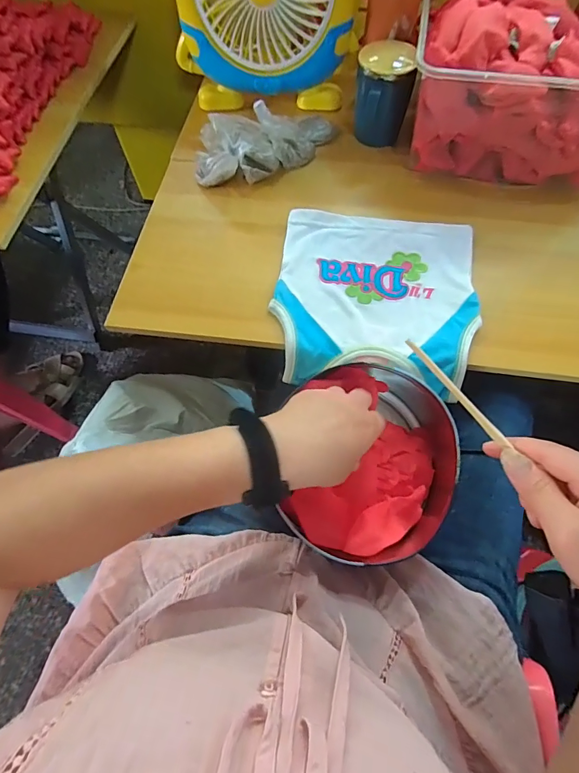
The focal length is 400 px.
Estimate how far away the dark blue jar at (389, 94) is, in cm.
56.4
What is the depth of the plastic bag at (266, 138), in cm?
56.9
